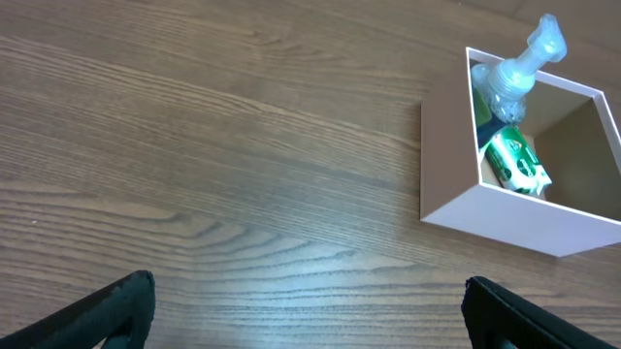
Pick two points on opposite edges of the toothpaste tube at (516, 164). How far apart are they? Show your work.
Real span ≈ 5.9 cm
Endpoints: (498, 177), (534, 152)
Apparent span = √((534 − 498)² + (177 − 152)²) = 44 px
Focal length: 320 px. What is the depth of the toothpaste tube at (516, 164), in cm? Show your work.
Distance = focal length × real span ÷ apparent span = 320 × 5.9 ÷ 44 = 42.9 cm
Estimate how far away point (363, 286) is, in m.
0.314
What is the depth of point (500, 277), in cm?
35.1
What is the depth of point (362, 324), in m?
0.297
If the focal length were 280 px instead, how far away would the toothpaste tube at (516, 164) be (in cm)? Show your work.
Distance = focal length × real span ÷ apparent span = 280 × 5.9 ÷ 44 = 37.5 cm
